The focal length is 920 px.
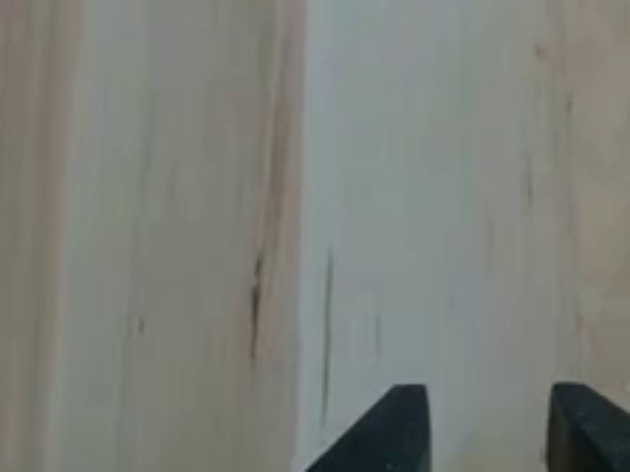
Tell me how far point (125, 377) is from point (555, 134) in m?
0.084

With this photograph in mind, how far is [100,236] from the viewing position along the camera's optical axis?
168 millimetres

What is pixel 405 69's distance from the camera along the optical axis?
0.163 m

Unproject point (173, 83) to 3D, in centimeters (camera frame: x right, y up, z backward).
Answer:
(-2.5, 2.8, -17.3)

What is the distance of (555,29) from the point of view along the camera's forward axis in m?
0.158

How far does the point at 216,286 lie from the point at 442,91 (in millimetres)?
51

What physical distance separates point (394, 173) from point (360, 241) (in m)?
0.013

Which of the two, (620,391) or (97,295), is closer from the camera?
(620,391)

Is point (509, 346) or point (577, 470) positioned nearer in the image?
point (577, 470)

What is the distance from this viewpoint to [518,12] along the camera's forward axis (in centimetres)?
16.1

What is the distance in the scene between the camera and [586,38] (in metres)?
0.157

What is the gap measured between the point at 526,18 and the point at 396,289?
0.053 m

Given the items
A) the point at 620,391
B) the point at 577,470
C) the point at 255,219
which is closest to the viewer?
the point at 577,470

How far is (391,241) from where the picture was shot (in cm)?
15.5

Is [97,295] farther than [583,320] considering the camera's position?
Yes

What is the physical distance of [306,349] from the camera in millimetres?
153

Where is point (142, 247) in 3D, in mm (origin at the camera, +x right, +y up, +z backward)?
(-29, -2, -165)

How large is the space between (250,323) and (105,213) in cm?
3.4

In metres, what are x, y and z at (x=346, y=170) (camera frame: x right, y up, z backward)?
(0.006, 0.011, -0.160)

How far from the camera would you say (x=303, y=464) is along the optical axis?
14.8cm

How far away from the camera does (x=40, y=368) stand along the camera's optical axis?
0.536 feet

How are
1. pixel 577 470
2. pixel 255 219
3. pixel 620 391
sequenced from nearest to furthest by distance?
1. pixel 577 470
2. pixel 620 391
3. pixel 255 219

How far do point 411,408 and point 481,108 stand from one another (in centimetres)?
7.5
